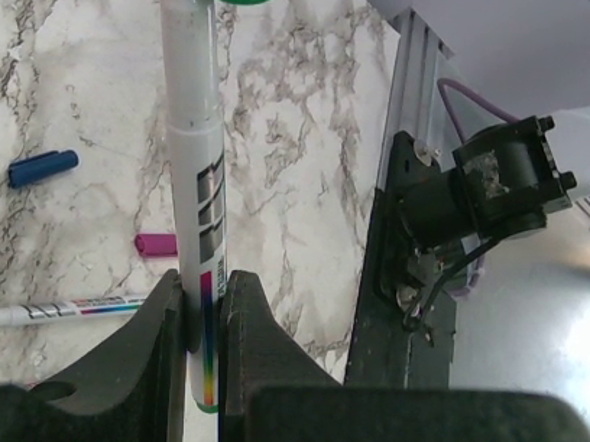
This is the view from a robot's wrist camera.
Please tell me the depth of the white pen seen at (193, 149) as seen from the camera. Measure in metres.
0.095m
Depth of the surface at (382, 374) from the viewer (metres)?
0.458m
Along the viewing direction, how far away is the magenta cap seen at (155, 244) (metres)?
0.337m
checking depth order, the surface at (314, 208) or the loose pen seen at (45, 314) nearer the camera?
The loose pen seen at (45, 314)
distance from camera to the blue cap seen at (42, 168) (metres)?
0.296m
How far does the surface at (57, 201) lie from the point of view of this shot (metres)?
0.307m
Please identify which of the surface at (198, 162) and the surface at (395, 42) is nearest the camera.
The surface at (198, 162)
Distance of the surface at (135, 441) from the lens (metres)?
0.067m
